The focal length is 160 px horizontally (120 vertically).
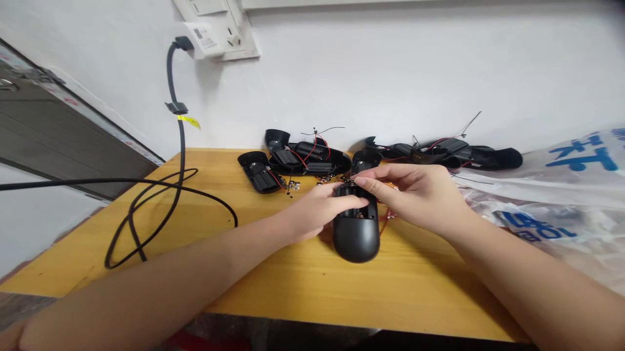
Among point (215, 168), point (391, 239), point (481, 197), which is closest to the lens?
point (391, 239)

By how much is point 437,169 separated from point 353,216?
122 millimetres

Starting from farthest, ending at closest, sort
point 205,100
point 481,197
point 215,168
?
point 215,168, point 205,100, point 481,197

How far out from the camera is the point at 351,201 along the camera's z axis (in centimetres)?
18.6

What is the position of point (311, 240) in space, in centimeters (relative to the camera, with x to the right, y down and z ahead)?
(0.0, 12.9, 23.6)

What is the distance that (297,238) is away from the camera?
0.636 feet

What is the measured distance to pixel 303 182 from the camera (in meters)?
0.333

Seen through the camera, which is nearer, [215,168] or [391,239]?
[391,239]

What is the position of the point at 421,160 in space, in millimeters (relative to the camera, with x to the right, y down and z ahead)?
(222, -44, 316)

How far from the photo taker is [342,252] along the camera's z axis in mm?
189

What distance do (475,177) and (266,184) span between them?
380mm

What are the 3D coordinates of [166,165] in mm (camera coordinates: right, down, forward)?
(-362, -38, 388)

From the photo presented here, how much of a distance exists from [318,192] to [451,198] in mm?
141

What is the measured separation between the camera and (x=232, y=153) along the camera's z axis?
429 mm

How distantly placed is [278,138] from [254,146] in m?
0.101

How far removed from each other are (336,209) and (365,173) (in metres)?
0.073

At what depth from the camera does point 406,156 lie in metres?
0.351

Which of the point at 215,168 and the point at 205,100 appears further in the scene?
the point at 215,168

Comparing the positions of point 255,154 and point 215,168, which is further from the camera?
point 215,168

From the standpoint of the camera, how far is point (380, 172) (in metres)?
0.194

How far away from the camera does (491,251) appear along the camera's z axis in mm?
138

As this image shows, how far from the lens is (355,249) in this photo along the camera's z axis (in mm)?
188

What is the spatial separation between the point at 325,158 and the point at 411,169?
0.665ft
